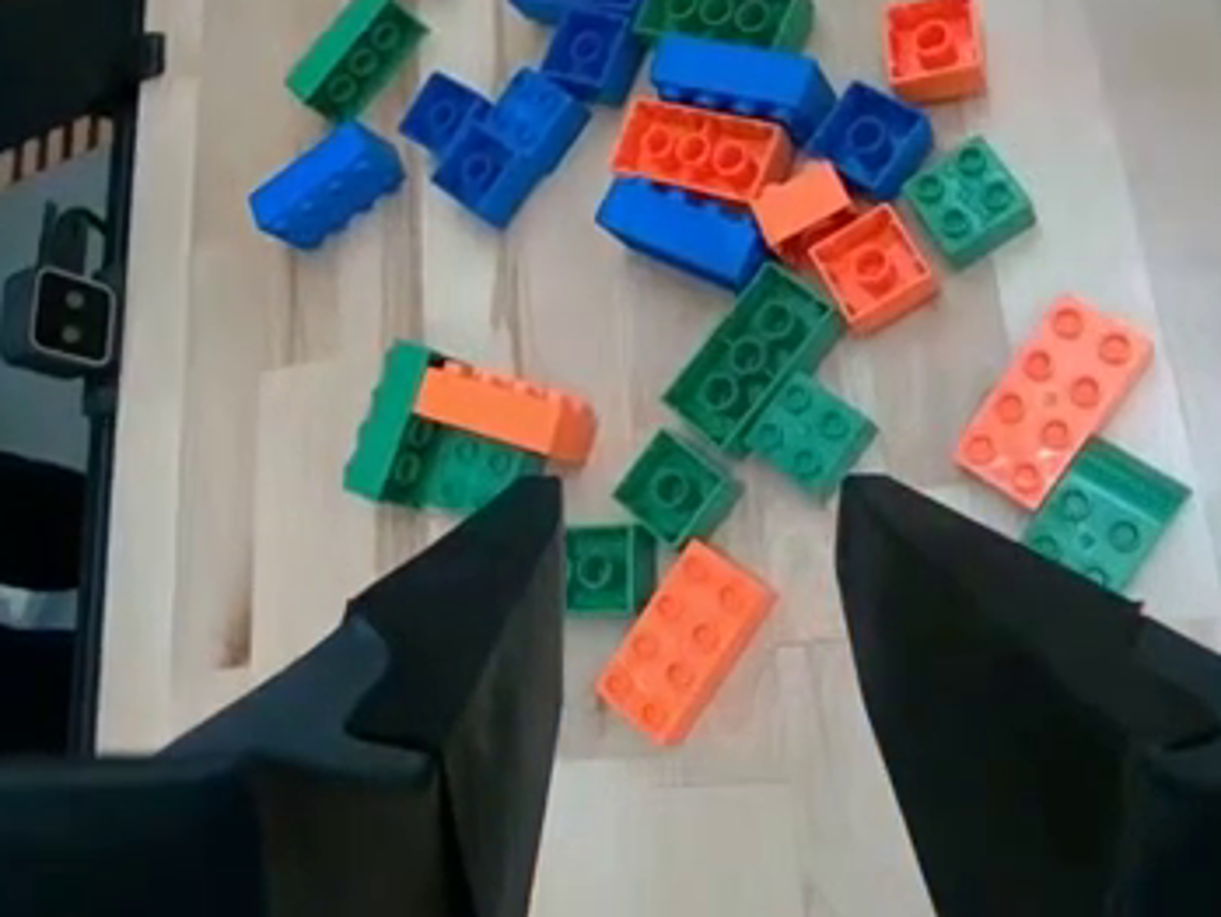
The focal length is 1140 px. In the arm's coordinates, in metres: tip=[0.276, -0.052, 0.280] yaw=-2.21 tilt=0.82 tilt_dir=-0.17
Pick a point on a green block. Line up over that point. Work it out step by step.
Green block: pixel (970, 208)
Where the gripper would land: (1036, 677)
Offset right in the picture ≈ -0.001 m
Offset up in the picture ≈ 0.151 m
Picture right, in the arm's axes = (cos(yaw), sin(yaw)) = (cos(-2.21), sin(-2.21)) = (-0.597, -0.803)
Picture up, in the arm's axes = (-sin(yaw), cos(yaw)) = (0.803, -0.597)
Move = offset right · picture right + offset up · picture up = -0.001 · (-0.597, -0.803) + 0.151 · (0.803, -0.597) = (0.122, -0.089) m
New position = tip + move = (0.276, -0.052) + (0.122, -0.089) = (0.398, -0.141) m
Distance to move = √(0.122² + (-0.089)²) = 0.151 m
Lined up to begin with (within 0.02 m)? 0.151 ≥ 0.02, so no
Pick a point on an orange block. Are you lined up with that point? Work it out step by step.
Orange block: pixel (690, 635)
Where the gripper would land: (1036, 677)
Offset right in the picture ≈ -0.109 m
Offset up in the picture ≈ 0.015 m
Picture right, in the arm's axes = (cos(yaw), sin(yaw)) = (cos(-2.21), sin(-2.21)) = (-0.597, -0.803)
Picture up, in the arm's axes = (-sin(yaw), cos(yaw)) = (0.803, -0.597)
Move = offset right · picture right + offset up · picture up = -0.109 · (-0.597, -0.803) + 0.015 · (0.803, -0.597) = (0.077, 0.079) m
New position = tip + move = (0.276, -0.052) + (0.077, 0.079) = (0.353, 0.027) m
Distance to move = √(0.077² + 0.079²) = 0.110 m
Lined up (within 0.02 m)? 0.110 ≥ 0.02, so no
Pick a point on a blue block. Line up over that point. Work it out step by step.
Blue block: pixel (676, 225)
Where the gripper would land: (1036, 677)
Offset right in the picture ≈ -0.103 m
Offset up in the picture ≈ 0.159 m
Picture right, in the arm's axes = (cos(yaw), sin(yaw)) = (cos(-2.21), sin(-2.21)) = (-0.597, -0.803)
Picture up, in the arm's axes = (-sin(yaw), cos(yaw)) = (0.803, -0.597)
Move = offset right · picture right + offset up · picture up = -0.103 · (-0.597, -0.803) + 0.159 · (0.803, -0.597) = (0.189, -0.012) m
New position = tip + move = (0.276, -0.052) + (0.189, -0.012) = (0.465, -0.064) m
Distance to move = √(0.189² + (-0.012)²) = 0.189 m
Lined up to begin with (within 0.02 m)? 0.189 ≥ 0.02, so no
